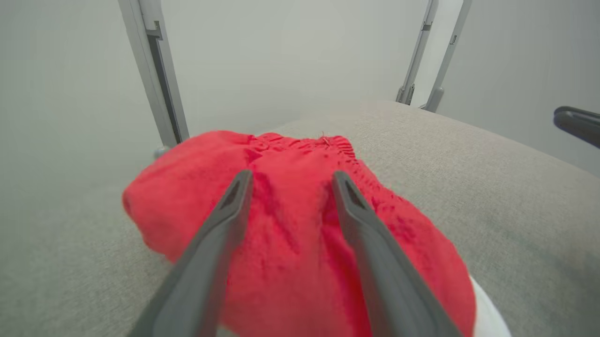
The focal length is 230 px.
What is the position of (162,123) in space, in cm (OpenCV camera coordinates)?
(-30.7, -8.7, 51.2)

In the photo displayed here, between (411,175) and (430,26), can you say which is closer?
(411,175)

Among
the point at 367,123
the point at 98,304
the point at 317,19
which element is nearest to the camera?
the point at 98,304

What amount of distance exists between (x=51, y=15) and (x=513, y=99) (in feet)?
4.248

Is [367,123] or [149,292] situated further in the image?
[367,123]

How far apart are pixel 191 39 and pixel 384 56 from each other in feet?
2.361

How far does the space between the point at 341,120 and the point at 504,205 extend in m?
0.258

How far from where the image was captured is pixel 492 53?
33.93 inches

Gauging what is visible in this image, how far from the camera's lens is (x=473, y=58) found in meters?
0.912

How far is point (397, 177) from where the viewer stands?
27.5 cm

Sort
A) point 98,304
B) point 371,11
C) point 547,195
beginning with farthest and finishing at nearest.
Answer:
1. point 371,11
2. point 547,195
3. point 98,304

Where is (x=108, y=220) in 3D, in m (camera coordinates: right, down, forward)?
(-0.183, 0.056, 0.215)

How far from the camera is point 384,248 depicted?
0.070 meters

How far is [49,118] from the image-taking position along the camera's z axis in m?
0.383

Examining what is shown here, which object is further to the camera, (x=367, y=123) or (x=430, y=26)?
(x=430, y=26)

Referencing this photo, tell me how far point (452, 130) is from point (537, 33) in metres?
0.707

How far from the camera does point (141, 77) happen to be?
446 mm

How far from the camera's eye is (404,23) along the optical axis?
87.6cm

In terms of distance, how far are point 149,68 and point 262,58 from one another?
259 millimetres

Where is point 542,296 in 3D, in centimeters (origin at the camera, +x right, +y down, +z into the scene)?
(18.9, 10.5, 16.7)

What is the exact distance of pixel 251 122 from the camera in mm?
661

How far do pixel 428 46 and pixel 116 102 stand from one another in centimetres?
124.7

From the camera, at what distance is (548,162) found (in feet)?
1.056
